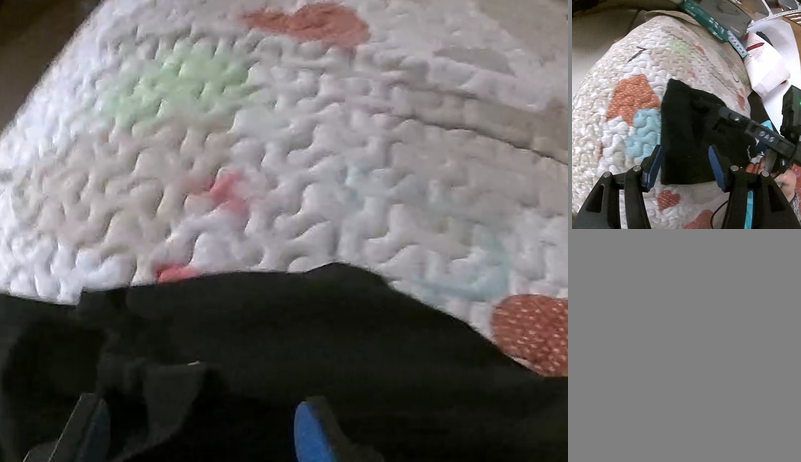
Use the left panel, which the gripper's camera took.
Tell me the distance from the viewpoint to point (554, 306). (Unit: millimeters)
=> 217
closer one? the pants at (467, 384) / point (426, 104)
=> pants at (467, 384)
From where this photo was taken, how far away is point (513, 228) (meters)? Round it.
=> 0.24
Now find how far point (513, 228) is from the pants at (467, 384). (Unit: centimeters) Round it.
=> 11
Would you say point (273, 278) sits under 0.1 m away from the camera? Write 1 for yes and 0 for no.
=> 0
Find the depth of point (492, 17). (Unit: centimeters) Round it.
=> 33
